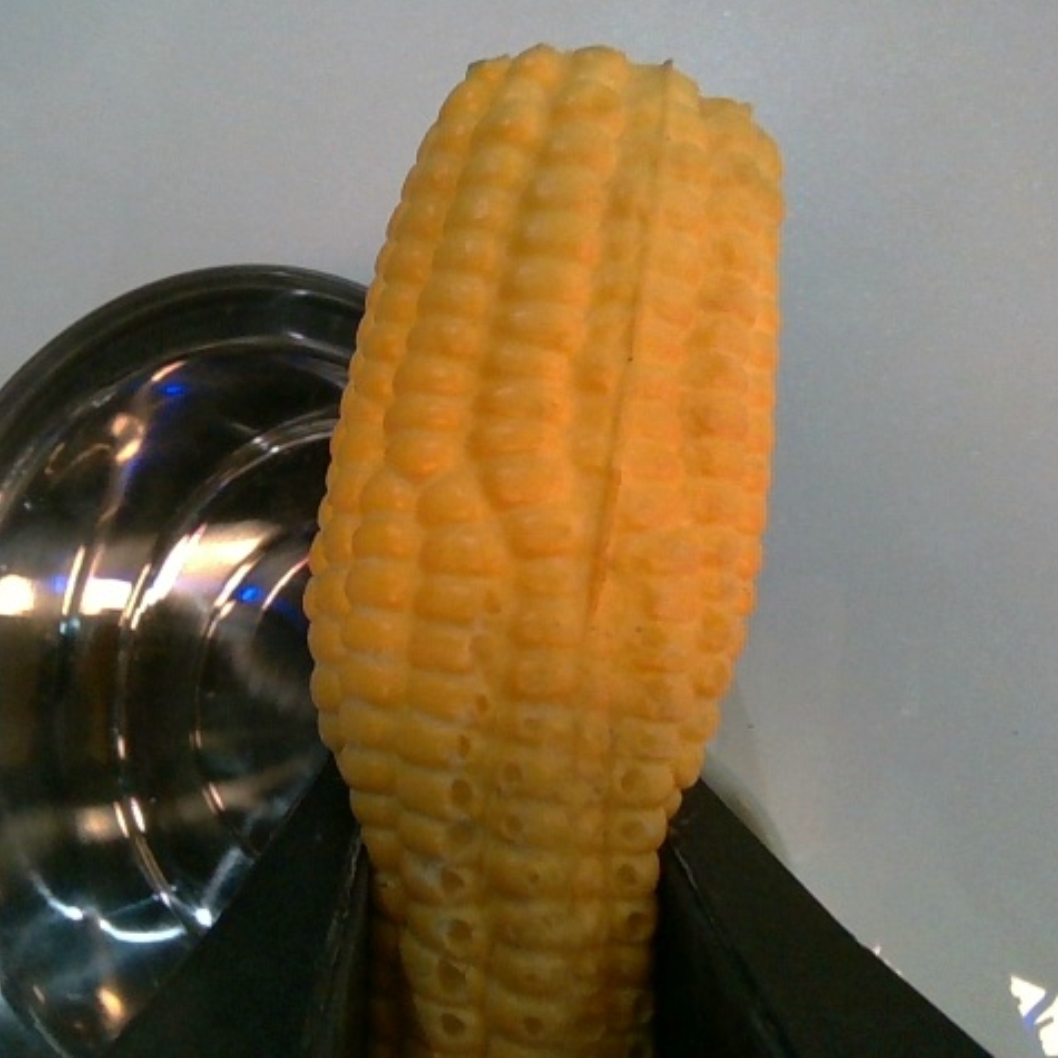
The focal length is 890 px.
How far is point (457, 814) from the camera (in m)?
0.070
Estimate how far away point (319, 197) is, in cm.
39.9
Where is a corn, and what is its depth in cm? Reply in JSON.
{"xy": [544, 546], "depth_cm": 7.0}
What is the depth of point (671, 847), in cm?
7.2
